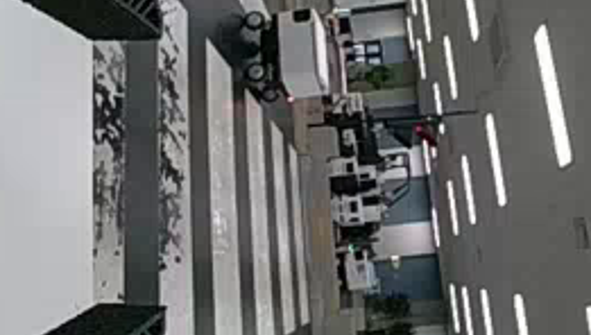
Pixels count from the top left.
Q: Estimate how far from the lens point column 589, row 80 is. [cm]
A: 336cm.
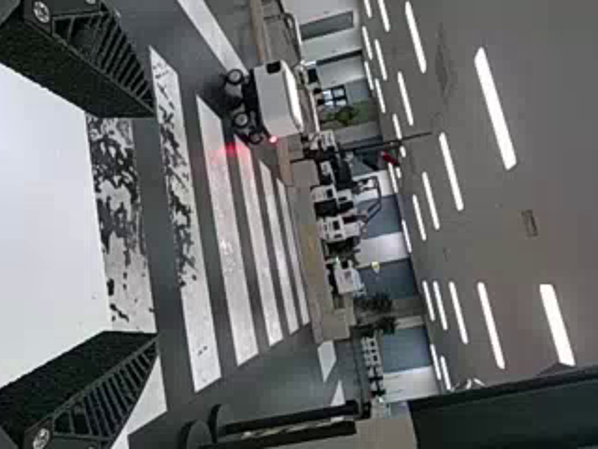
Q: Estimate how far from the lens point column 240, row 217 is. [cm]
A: 394cm.
